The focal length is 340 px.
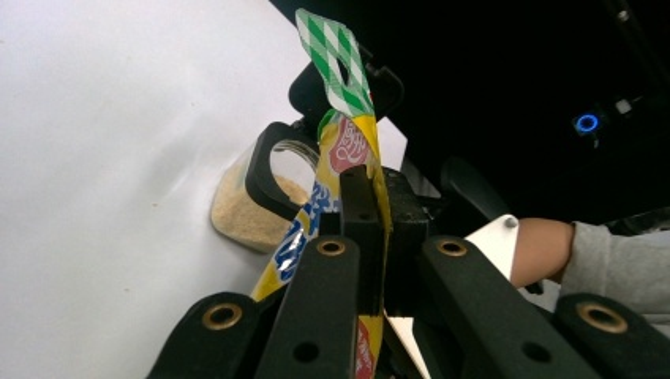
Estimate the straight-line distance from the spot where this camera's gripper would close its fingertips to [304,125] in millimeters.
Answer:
187

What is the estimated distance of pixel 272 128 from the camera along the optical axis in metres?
0.264

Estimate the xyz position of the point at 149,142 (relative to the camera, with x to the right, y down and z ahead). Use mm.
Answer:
(-153, -39, 281)

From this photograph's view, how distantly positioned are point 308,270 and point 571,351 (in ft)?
0.143

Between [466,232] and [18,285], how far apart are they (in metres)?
0.497

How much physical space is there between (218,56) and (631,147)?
55.07 inches

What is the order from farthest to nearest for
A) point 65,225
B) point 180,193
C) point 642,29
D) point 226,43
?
point 642,29 > point 226,43 > point 180,193 > point 65,225

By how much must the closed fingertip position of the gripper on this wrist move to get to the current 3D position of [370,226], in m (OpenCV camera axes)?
(-0.001, 0.007, -0.029)

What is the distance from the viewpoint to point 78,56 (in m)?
0.272

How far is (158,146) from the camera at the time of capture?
28.5 cm

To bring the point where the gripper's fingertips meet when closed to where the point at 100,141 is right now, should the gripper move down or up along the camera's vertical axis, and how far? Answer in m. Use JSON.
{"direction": "up", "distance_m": 0.038}

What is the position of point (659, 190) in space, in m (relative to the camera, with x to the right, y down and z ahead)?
(1.135, 0.002, 1.191)

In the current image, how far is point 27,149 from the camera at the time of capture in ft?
0.737

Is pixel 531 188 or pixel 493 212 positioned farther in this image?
pixel 531 188

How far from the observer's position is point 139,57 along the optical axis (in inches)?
12.14

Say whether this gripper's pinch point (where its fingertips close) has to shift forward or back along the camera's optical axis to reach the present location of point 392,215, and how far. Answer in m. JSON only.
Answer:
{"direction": "back", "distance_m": 0.027}

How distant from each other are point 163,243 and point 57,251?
0.204 ft

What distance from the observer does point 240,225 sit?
0.928 feet

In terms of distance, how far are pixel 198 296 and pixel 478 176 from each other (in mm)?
431

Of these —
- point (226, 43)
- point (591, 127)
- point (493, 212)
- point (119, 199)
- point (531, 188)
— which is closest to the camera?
point (119, 199)

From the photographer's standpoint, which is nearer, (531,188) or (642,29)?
(642,29)

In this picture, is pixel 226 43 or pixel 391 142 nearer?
pixel 226 43

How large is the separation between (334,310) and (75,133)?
27.4 cm

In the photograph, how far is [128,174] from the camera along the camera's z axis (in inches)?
10.23

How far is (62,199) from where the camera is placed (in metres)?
0.225

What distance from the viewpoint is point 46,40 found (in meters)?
0.261

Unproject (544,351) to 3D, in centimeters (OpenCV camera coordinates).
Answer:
(3.0, 2.3, 4.9)
